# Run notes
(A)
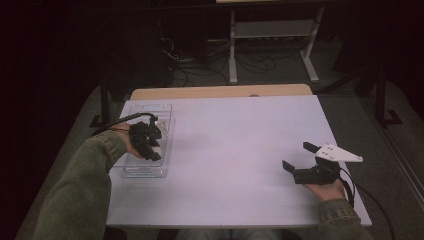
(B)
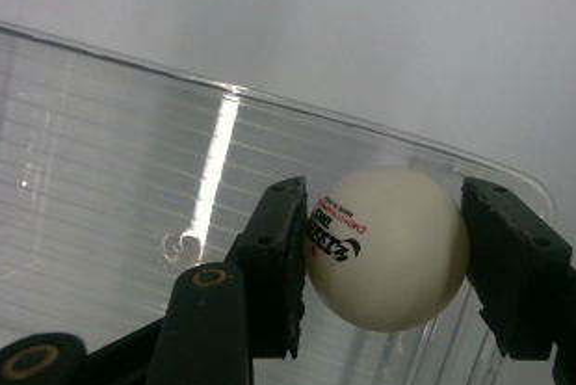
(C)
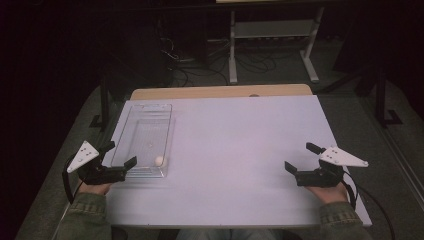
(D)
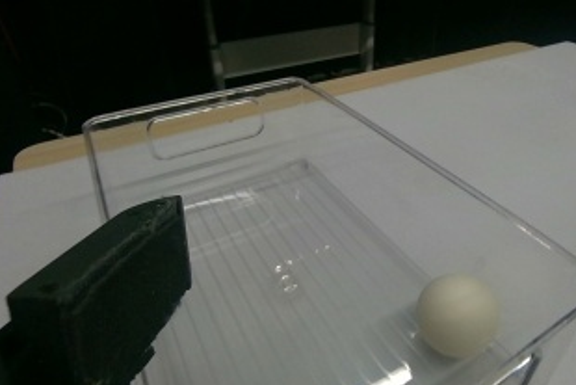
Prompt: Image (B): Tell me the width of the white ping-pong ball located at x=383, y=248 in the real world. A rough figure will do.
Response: The breadth of the white ping-pong ball located at x=383, y=248 is about 3 cm.

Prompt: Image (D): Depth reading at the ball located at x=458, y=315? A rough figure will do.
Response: The depth of the ball located at x=458, y=315 is 19 cm.

